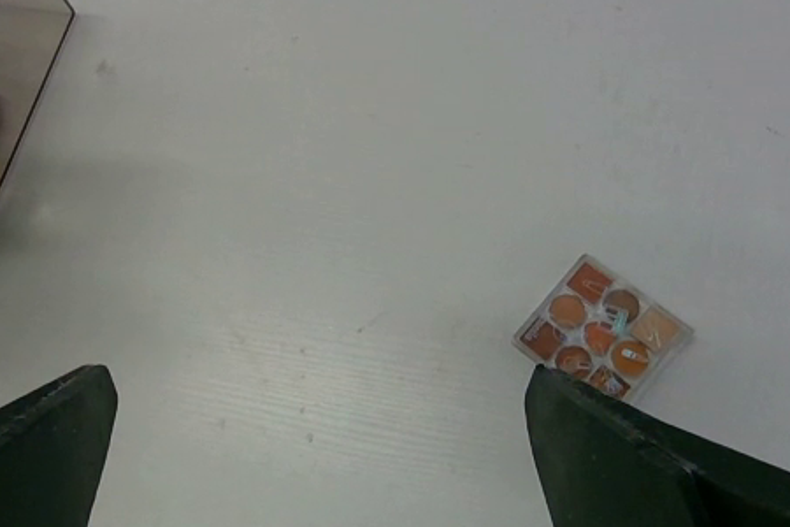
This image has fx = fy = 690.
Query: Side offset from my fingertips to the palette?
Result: 15.1 cm to the right
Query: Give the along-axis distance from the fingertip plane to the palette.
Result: 14.5 cm
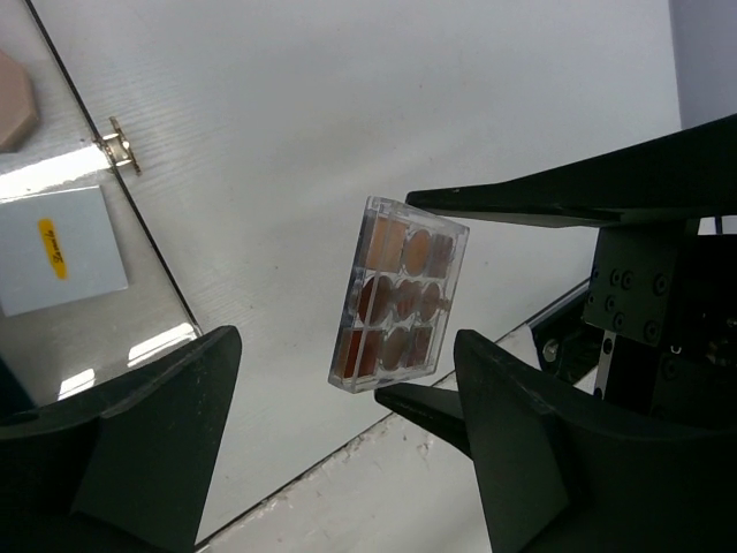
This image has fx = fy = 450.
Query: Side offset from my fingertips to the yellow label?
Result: 21.4 cm to the left
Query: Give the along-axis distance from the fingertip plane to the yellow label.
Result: 14.1 cm
